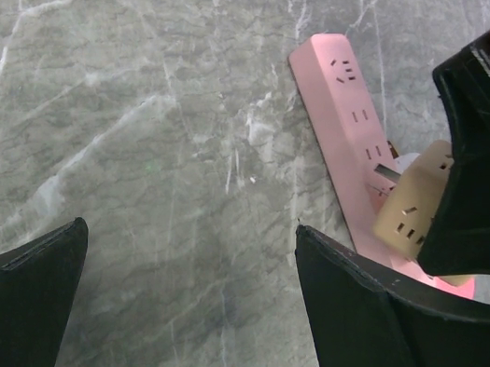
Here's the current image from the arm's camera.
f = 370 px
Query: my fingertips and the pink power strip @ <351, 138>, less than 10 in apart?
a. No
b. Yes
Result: b
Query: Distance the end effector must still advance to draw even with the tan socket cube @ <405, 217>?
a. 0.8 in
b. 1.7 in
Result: b
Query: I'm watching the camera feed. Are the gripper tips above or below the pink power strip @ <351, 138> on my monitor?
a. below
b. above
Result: a
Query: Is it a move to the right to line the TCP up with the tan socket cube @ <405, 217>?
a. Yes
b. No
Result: a
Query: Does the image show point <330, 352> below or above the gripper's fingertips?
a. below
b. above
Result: a
